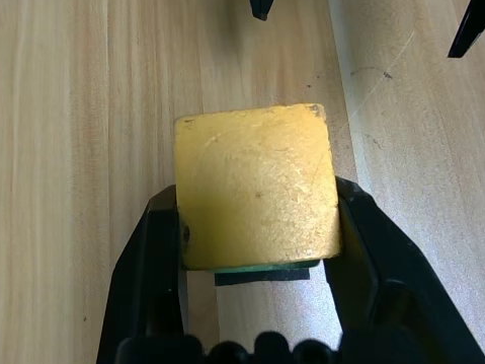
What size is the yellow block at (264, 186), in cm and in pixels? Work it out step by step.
Real size ≈ 4.1 cm
Opposite edges: (177, 195), (334, 179)
Apparent size = √((334 - 177)² + (195 - 179)²) = 158 px
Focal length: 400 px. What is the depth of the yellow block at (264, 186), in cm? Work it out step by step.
Depth = focal length × real size / apparent size = 400 × 4.1 / 158 = 10.4 cm
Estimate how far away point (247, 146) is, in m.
0.106
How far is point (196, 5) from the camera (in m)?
0.249
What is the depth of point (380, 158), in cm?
21.5
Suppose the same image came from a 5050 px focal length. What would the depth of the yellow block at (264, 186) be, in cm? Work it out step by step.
Depth = focal length × real size / apparent size = 5050 × 4.1 / 158 = 131.0 cm
